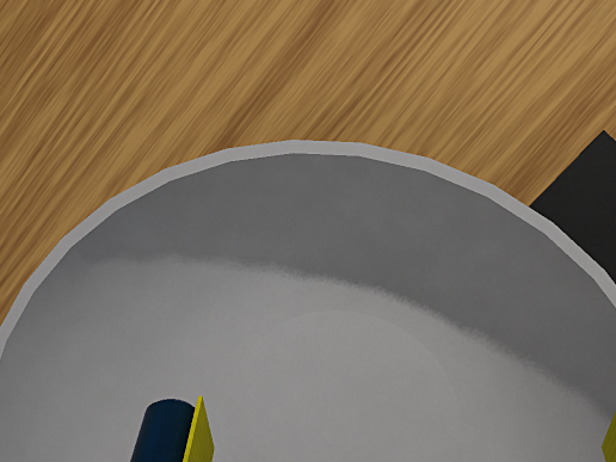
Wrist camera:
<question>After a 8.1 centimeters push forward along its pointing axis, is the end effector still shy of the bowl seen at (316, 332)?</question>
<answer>no</answer>
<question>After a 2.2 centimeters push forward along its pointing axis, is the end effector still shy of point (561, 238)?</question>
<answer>yes</answer>
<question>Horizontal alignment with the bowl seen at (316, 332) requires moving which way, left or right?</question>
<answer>left</answer>
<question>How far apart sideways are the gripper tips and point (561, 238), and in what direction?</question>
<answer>right 3.4 centimeters</answer>
